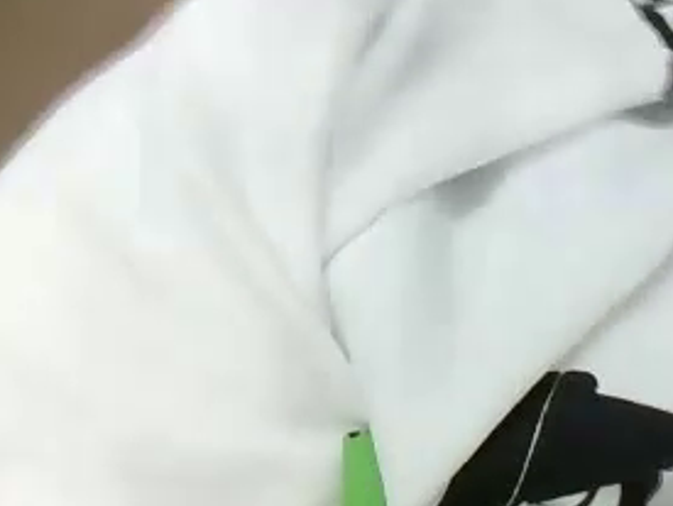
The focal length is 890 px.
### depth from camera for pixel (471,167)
12.9 cm.

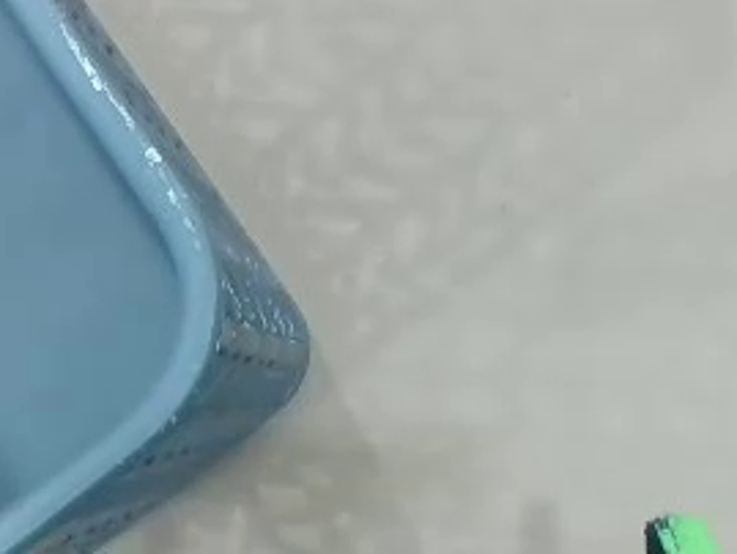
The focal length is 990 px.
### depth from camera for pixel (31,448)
25.8 cm.

